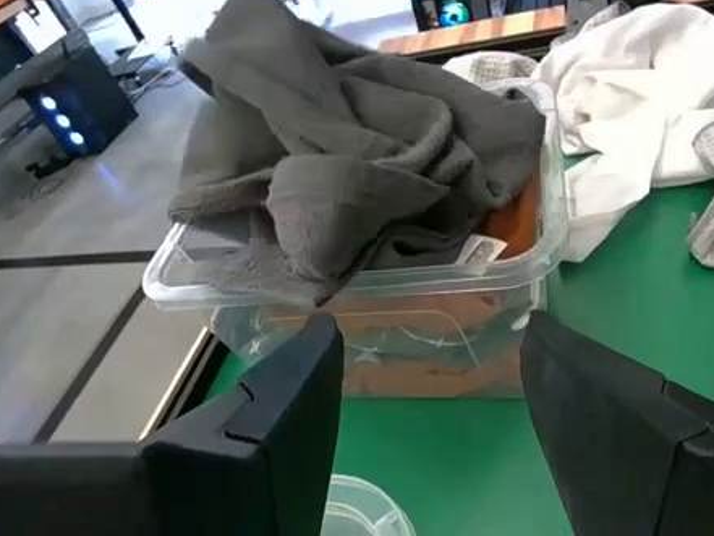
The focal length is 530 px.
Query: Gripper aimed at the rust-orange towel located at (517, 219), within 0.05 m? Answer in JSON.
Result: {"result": false}
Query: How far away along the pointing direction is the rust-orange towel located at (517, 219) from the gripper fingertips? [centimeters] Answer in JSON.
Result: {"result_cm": 18.9}
